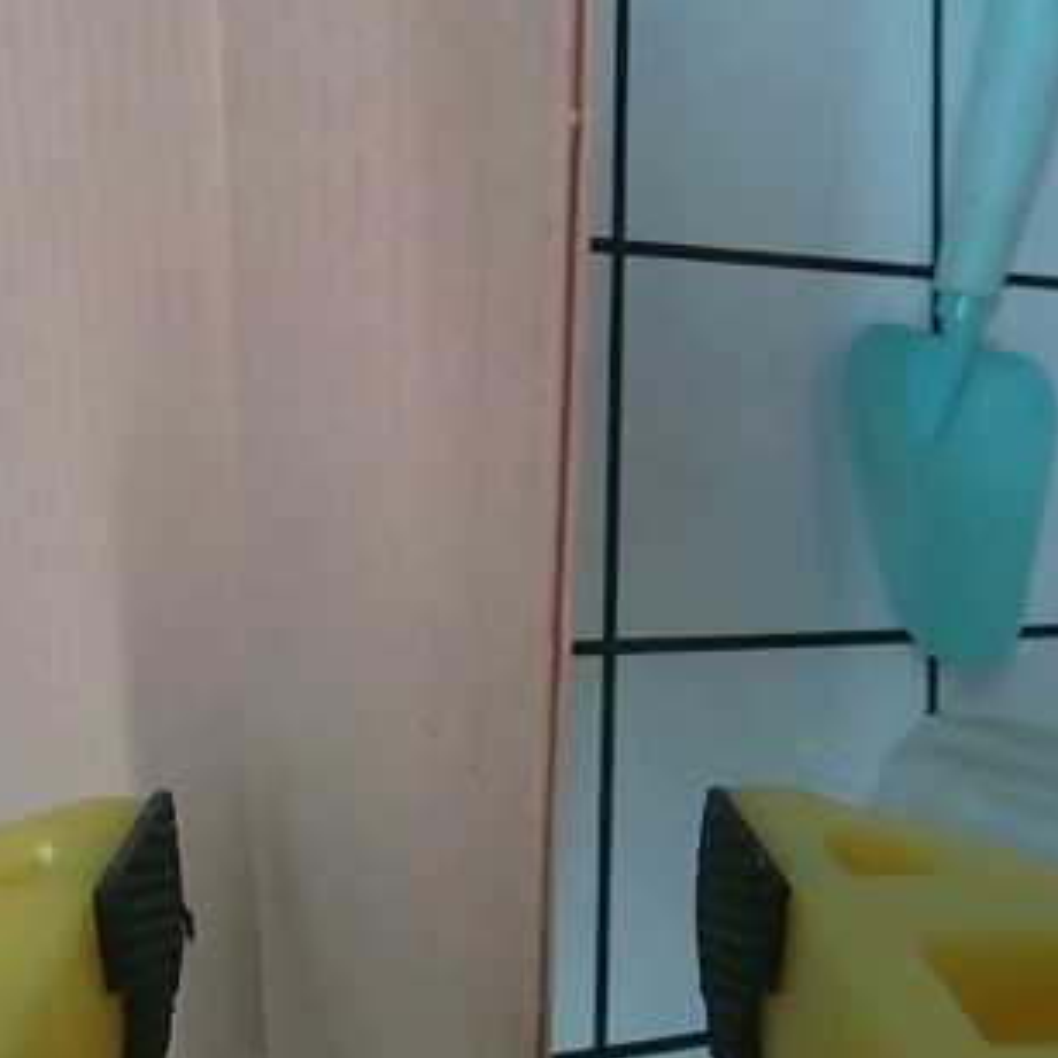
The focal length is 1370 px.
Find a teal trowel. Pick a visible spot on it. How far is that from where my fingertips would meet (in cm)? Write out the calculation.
Where the fingertips would meet: at (439, 868), depth: about 9.3 cm
Teal trowel: at (949, 411), depth: about 36.8 cm
Forward = object depth - fingertip depth = 36.8 - 9.3 = 27.5 cm
Right of the fingertips: about 14.4 cm
Down from the fingertips: about -2.2 cm
Straight-line distance = sqrt(forward^2 + right^2 + down^2) = sqrt(27.5^2 + 14.4^2 + (-2.2)^2) = 31.1 cm
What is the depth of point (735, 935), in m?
0.085
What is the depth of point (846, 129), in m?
0.368
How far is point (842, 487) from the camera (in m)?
0.363
